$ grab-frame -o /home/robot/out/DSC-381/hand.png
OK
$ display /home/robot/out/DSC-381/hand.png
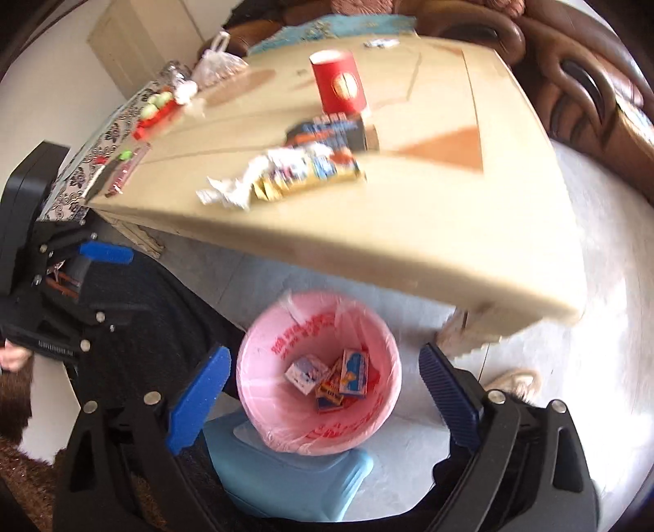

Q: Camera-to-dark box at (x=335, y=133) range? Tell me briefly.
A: Estimated at 22.4 cm.
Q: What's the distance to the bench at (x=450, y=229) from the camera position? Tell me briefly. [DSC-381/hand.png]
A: Maybe 18.4 cm.
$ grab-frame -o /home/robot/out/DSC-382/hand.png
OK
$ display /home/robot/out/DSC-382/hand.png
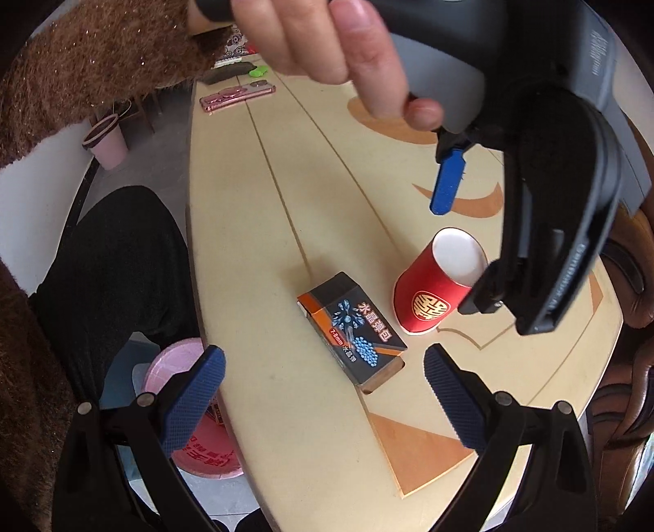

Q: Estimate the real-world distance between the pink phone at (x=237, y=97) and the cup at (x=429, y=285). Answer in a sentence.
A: I get 51.7 cm.
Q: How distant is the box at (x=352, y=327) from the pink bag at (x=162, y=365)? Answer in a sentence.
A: That's roughly 38.8 cm.
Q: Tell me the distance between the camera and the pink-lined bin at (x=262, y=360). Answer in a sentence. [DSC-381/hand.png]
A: I'd estimate 42.6 cm.
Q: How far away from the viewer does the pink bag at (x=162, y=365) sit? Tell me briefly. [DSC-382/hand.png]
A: 37.6 cm.
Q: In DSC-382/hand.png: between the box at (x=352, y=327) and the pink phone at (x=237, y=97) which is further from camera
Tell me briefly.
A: Probably the pink phone.
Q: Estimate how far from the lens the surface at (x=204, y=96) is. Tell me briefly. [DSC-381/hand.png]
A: Depth: 52.2 cm.
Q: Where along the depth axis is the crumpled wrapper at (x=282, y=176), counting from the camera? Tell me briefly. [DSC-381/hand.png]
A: Roughly 21.5 cm from the viewpoint.
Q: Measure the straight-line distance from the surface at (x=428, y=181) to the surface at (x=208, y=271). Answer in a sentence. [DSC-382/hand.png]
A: My estimate is 31.8 cm.
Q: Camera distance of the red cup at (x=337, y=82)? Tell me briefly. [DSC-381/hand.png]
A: Roughly 23.0 cm.
